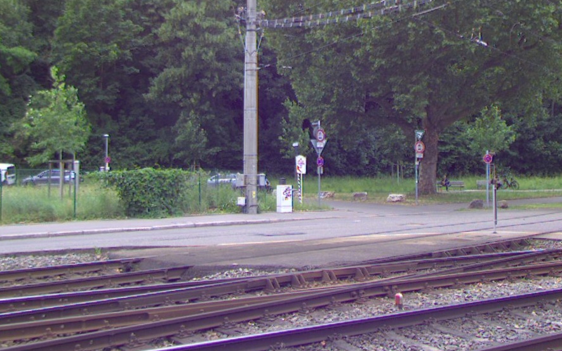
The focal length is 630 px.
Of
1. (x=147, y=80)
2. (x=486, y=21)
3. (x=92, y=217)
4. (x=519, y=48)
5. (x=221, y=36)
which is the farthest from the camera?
(x=147, y=80)

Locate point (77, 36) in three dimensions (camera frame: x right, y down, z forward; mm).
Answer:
(-18302, -12073, 56475)

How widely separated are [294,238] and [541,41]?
884 inches

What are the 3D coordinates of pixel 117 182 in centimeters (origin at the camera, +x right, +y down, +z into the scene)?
(-594, 24, 2296)

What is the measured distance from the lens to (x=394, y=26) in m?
29.7

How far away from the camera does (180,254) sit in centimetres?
1124

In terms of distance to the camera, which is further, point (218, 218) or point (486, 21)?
point (486, 21)

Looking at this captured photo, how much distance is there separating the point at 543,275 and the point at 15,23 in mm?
53538

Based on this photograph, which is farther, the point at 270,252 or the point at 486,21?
the point at 486,21

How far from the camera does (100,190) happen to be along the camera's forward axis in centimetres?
2367

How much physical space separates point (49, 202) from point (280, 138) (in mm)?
34420

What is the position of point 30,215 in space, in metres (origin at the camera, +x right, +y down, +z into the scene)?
(-8.39, 1.27, 21.25)

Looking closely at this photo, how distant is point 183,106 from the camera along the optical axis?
168 feet

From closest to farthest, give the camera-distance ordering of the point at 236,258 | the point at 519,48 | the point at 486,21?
the point at 236,258, the point at 486,21, the point at 519,48

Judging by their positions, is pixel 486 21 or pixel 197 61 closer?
pixel 486 21

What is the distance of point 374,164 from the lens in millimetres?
59266

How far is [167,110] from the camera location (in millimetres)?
57564

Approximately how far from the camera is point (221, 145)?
2140 inches

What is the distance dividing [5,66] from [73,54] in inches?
279

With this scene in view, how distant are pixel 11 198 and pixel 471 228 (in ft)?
50.0

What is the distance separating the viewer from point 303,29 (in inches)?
1439

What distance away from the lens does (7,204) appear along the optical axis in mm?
21459

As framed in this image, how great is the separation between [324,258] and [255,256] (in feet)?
3.90
